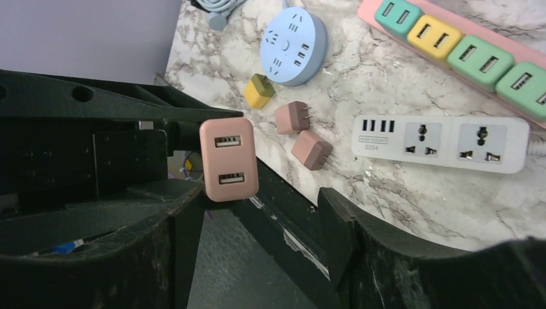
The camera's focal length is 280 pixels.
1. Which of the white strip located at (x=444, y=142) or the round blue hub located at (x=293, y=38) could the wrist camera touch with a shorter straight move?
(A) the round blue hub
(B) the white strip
(B)
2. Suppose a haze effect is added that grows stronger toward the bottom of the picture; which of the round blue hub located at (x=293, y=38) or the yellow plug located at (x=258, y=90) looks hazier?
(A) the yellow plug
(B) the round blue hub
(A)
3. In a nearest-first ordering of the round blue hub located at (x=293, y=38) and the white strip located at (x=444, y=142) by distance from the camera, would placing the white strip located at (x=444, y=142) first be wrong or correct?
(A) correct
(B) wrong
(A)
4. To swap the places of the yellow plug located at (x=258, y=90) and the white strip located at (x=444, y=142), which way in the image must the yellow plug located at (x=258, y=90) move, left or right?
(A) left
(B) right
(B)
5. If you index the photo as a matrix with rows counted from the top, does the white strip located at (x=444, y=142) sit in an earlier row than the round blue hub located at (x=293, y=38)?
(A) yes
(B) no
(B)
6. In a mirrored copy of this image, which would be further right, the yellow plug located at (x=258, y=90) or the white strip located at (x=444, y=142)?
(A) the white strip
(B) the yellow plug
(B)
